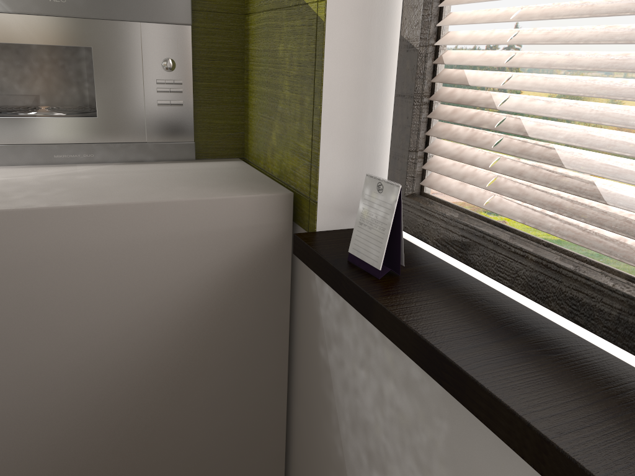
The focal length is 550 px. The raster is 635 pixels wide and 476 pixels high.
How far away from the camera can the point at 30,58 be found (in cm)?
139

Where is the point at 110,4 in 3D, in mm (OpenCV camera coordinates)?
(-534, -603, 1417)

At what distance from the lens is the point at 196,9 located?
1519 millimetres

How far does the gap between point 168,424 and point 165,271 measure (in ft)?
1.32

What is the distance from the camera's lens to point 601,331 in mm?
754

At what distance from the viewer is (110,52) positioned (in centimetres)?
145

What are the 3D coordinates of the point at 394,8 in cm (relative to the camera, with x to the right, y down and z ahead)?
(16, -48, 116)

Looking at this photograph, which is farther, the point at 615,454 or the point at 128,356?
the point at 128,356

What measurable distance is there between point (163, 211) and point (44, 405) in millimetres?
504

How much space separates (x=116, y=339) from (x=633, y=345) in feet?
3.30

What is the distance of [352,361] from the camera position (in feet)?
3.70

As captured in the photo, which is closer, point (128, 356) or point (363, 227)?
point (363, 227)

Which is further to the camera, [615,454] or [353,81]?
[353,81]

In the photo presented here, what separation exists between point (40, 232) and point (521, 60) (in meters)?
0.95

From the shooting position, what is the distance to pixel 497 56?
954mm

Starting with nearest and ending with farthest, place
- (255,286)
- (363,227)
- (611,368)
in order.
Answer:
(611,368) < (363,227) < (255,286)

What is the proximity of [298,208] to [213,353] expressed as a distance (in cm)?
41

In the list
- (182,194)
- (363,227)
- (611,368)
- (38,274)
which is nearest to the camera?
(611,368)

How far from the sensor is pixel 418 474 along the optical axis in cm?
93

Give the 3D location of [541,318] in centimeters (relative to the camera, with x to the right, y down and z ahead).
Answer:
(35, 13, 86)

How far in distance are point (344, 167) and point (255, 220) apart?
242mm

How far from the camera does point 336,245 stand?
116cm

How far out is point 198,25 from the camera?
1533 millimetres
